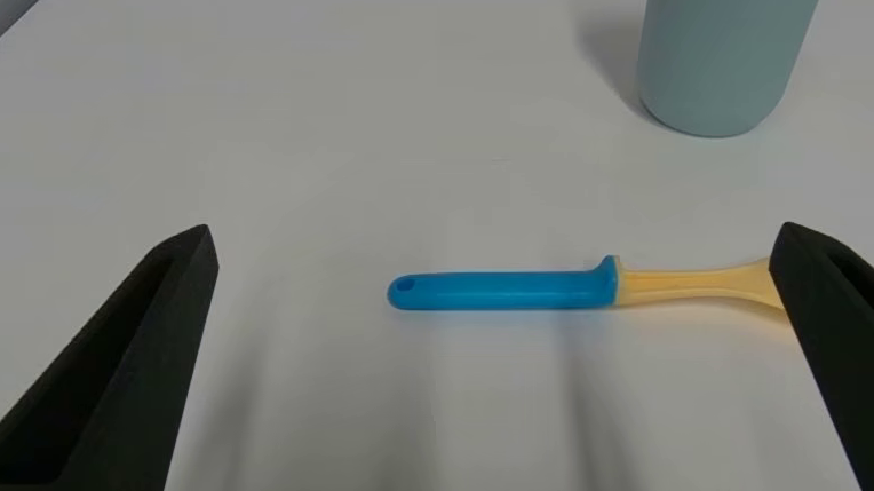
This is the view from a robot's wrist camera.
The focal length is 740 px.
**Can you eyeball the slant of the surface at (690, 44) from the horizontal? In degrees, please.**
86

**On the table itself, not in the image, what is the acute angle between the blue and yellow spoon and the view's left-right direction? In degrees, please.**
3

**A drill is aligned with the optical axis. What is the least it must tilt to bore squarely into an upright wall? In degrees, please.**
39

